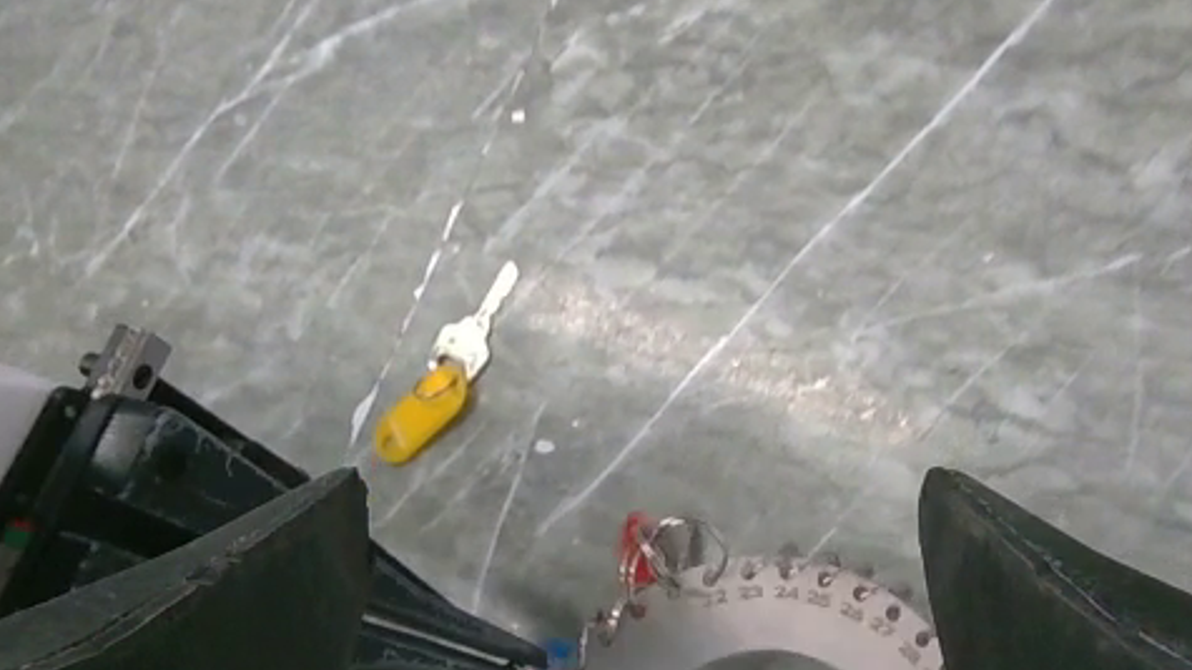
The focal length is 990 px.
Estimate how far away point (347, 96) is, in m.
0.453
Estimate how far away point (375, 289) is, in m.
0.420
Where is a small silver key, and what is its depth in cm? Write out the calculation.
Location: (465, 340)
Edges: (454, 363), (509, 261)
Size in pixels = √((509 - 454)² + (363 - 261)²) = 116 px
Actual size ≈ 4.6 cm
Distance = focal length · actual size / size in pixels = 990 · 4.6 / 116 = 39.3 cm
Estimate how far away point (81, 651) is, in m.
0.082
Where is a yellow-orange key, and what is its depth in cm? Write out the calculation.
Location: (437, 400)
Edges: (381, 456), (466, 371)
Size in pixels = √((466 - 381)² + (456 - 371)²) = 120 px
Actual size ≈ 5.0 cm
Distance = focal length · actual size / size in pixels = 990 · 5.0 / 120 = 41.2 cm
